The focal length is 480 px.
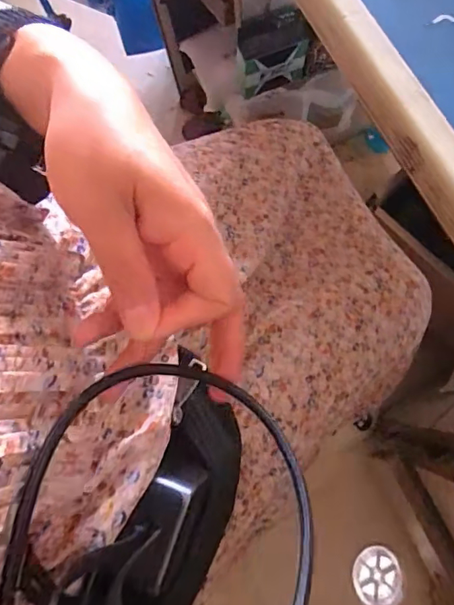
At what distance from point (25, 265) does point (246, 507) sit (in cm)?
29.5

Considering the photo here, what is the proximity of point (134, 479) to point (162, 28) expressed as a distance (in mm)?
830

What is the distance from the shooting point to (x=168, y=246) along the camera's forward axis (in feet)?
0.679

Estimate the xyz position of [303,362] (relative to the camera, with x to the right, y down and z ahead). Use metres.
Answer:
(0.072, 0.049, 0.441)

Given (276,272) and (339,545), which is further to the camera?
(339,545)

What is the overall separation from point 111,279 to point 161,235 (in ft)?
0.087

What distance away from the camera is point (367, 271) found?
47.8 centimetres

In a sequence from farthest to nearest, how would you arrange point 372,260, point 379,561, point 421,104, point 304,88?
point 379,561 → point 304,88 → point 372,260 → point 421,104

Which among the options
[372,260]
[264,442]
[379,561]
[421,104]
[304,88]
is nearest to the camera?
[421,104]

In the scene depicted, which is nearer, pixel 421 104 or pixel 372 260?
pixel 421 104

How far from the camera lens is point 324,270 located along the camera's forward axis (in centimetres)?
50.1

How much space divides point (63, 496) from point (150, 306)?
9.2 centimetres

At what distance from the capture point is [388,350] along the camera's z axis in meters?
0.468

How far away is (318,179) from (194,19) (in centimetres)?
49.9

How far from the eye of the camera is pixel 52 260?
0.242 meters

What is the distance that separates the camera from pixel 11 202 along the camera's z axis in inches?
9.52

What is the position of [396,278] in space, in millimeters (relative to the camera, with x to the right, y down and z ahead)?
(174, -26, 468)

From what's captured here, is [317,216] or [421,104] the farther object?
[317,216]

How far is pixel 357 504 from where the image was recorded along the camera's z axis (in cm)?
90.2

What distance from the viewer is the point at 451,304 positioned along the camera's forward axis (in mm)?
741

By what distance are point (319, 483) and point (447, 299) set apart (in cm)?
41.2

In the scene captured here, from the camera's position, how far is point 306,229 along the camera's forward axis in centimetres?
51.9

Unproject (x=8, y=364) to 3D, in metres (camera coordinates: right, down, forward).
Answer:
(-0.083, 0.021, 0.212)
